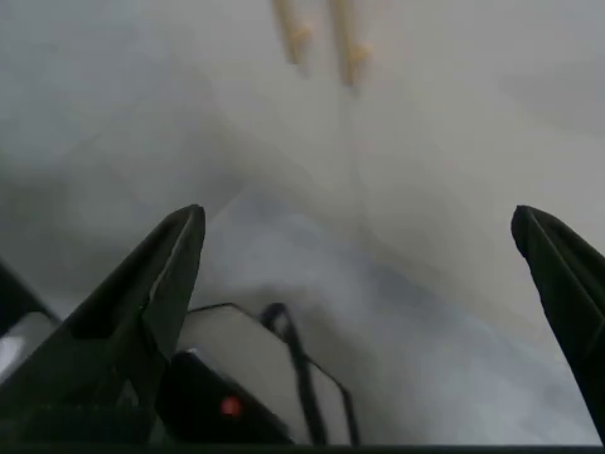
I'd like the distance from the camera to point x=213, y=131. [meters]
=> Estimated at 0.964m.
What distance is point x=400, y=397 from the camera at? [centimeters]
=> Roughly 79.4cm.
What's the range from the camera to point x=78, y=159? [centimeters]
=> Roughly 79.1cm from the viewpoint.
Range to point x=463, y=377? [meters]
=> The camera is 0.782m from point x=463, y=377.
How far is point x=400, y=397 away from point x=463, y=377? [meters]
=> Looks like 0.129m.
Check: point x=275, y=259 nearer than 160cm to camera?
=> Yep
